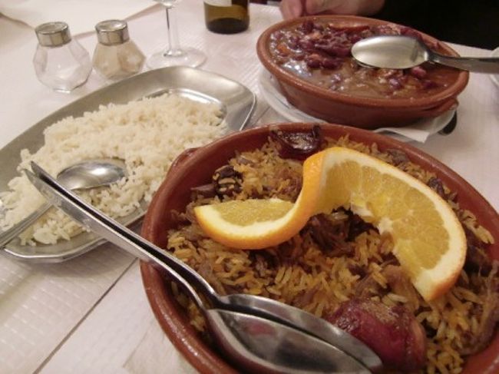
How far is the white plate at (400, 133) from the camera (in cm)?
44.8
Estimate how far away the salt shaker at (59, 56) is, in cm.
42.3
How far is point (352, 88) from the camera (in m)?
0.41
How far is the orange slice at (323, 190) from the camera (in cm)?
23.6
